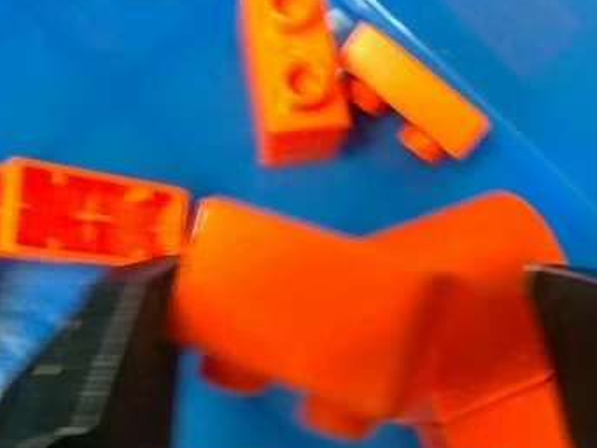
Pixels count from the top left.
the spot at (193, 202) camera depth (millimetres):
146
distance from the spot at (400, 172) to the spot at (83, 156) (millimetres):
67
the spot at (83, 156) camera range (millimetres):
145
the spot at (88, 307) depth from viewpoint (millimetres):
85
